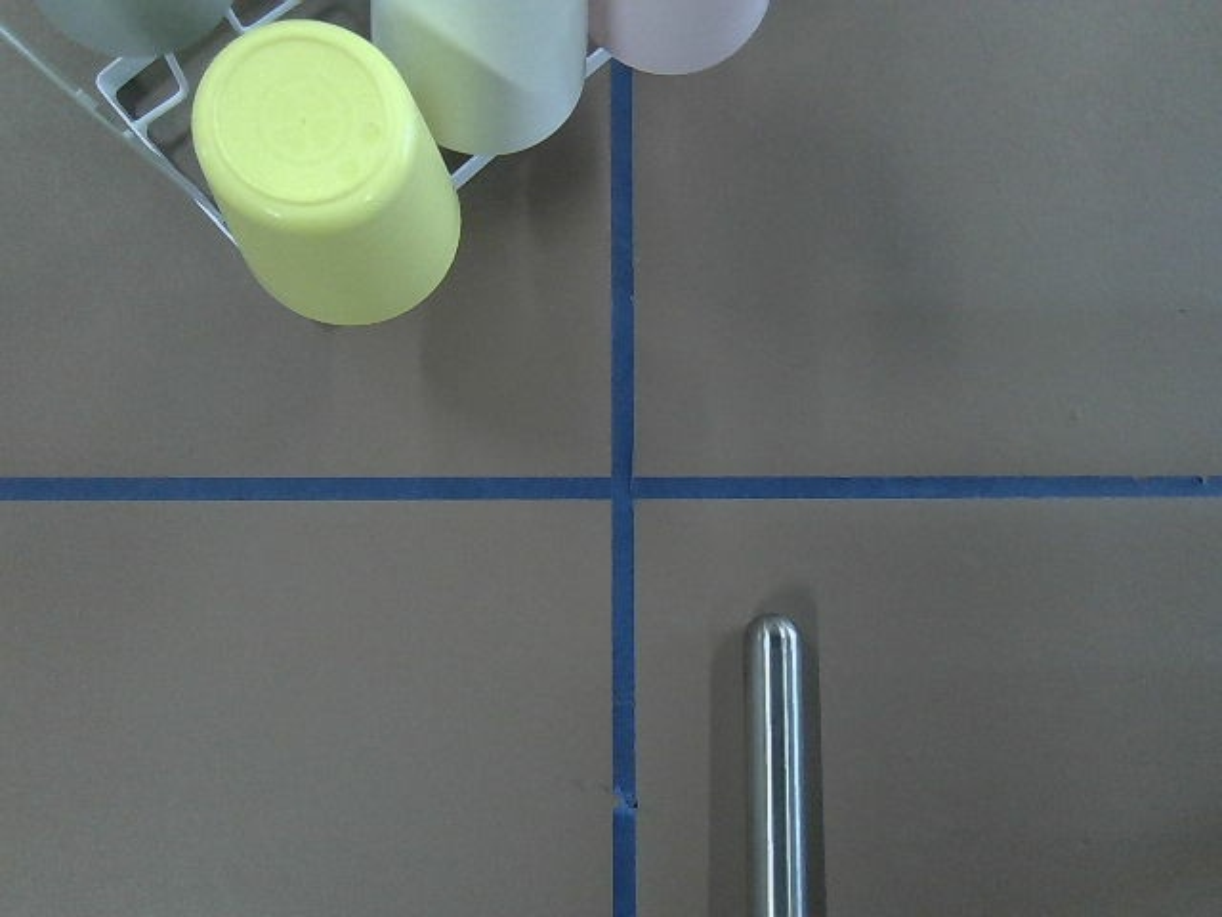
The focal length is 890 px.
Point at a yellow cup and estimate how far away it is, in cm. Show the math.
Pixel: (325, 170)
Endpoints: (225, 220), (424, 125)
Apparent size = sqrt((424 - 225)^2 + (220 - 125)^2) = 221 px
Real size: about 6.0 cm
Depth = focal length * real size / apparent size = 890 * 6.0 / 221 = 24.2 cm
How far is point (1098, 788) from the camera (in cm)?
39.5
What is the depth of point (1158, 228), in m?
0.408
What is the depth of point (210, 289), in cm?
38.1
